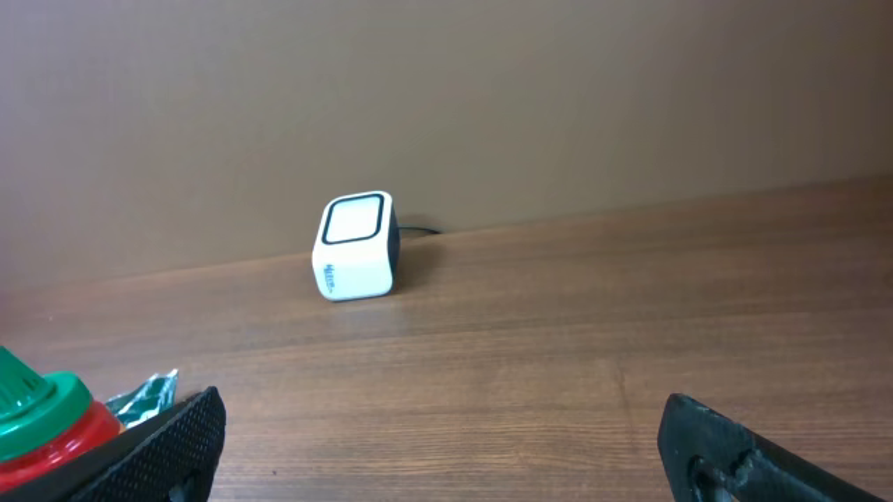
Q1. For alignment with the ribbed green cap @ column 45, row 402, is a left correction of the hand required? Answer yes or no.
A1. yes

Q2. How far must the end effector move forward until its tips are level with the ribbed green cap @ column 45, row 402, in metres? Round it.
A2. That'd be 0.12 metres.

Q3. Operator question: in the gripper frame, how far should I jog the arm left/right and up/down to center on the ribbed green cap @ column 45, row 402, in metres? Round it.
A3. Move 0.23 metres left and 0.11 metres down.

